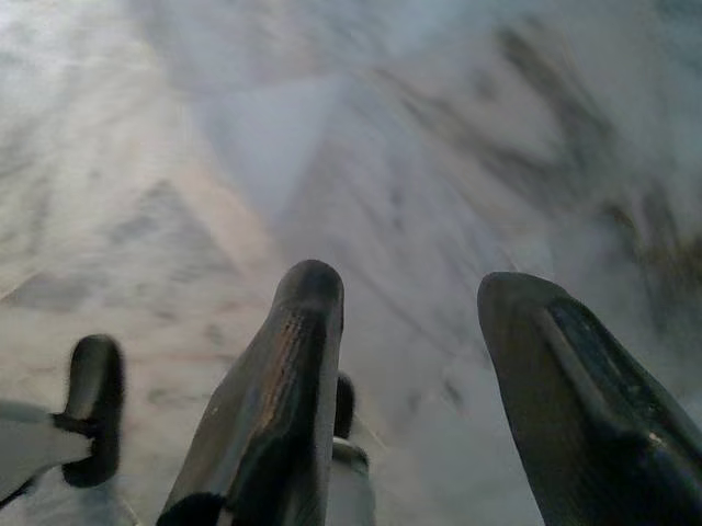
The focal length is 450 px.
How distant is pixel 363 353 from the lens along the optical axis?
1.993ft

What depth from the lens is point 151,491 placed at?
58.4 cm

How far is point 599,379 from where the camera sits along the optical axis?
0.202ft

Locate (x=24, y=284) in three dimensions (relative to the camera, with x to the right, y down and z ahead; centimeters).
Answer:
(-44.3, 3.3, 59.5)

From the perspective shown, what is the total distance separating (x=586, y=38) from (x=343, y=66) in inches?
17.98

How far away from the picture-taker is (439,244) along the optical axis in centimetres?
62.6

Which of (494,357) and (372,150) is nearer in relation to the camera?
(494,357)

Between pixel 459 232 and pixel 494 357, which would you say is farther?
pixel 459 232

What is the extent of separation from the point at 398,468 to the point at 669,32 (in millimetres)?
917

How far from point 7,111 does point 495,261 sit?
0.717 m

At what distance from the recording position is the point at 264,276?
60.6 centimetres

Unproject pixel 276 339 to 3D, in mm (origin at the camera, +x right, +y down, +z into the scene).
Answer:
(-11, 12, 66)

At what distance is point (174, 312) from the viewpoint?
599 mm

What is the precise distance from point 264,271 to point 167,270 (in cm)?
13.3

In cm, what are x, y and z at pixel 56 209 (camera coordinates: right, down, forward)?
(-40.5, -6.9, 60.3)

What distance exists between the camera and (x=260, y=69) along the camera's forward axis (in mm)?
623

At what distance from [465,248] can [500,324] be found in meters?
0.557

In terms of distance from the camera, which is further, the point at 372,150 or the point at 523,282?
the point at 372,150

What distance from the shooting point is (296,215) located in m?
0.613

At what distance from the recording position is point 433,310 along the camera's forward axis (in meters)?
0.618

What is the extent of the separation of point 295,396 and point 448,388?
1.950ft
